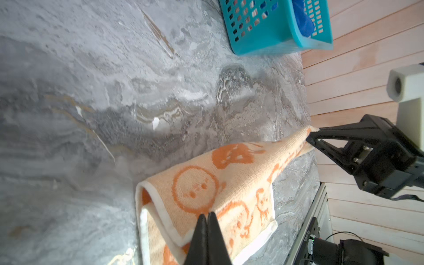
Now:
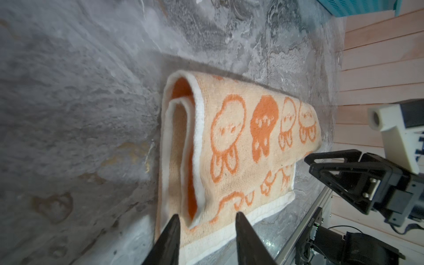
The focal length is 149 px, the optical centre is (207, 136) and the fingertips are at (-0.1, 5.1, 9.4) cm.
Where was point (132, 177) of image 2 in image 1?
out of view
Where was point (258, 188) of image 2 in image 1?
[237, 235]
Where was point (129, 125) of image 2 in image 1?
[115, 243]
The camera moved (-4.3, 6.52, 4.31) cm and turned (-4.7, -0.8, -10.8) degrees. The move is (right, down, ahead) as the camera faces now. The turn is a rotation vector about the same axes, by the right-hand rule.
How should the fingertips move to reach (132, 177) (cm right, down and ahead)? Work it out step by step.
Match in image 1: out of view, so can't triangulate
Depth by eye ≈ 9.5 cm
Right of the camera = (x - centre x) · depth / focal length = (132 - 207) · 9.5 / 149 = -4.8 cm
Down from the camera = (y - centre y) · depth / focal length = (177 - 136) · 9.5 / 149 = 2.6 cm
Offset = (right, down, depth) - fingertips = (-4.8, 2.6, 9.5) - (-0.1, 5.1, 9.4) = (-4.7, -2.5, 0.1) cm
Between the fingers? no
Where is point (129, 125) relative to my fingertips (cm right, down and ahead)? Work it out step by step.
Match in image 1: (115, 243)
Lens distortion: small, but non-square pixels can throw off triangulation
Depth by eye ≈ 9.0 cm
Right of the camera = (x - centre x) · depth / focal length = (129 - 207) · 9.0 / 149 = -4.7 cm
Down from the camera = (y - centre y) · depth / focal length = (125 - 136) · 9.0 / 149 = -0.7 cm
Offset = (right, down, depth) - fingertips = (-4.7, -0.7, 9.0) - (-0.1, 5.1, 9.4) = (-4.6, -5.8, -0.4) cm
Between the fingers? no
